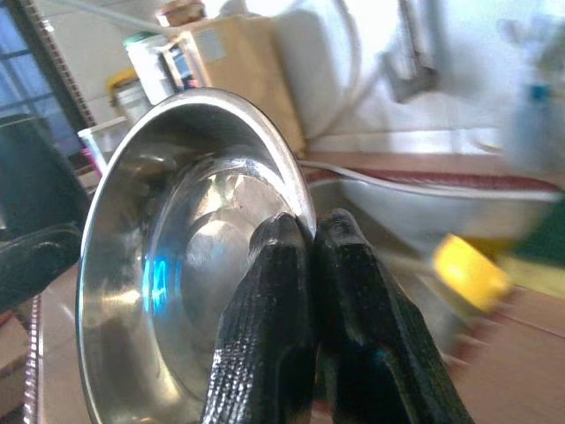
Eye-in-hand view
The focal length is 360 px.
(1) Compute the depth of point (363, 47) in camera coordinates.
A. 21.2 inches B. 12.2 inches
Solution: A
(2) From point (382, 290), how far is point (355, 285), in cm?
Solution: 0.5 centimetres
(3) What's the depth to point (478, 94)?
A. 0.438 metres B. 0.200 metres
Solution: A
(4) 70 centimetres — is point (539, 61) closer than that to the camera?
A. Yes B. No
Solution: A
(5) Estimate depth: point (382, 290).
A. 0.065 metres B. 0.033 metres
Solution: A
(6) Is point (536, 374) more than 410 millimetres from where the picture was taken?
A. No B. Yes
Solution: A
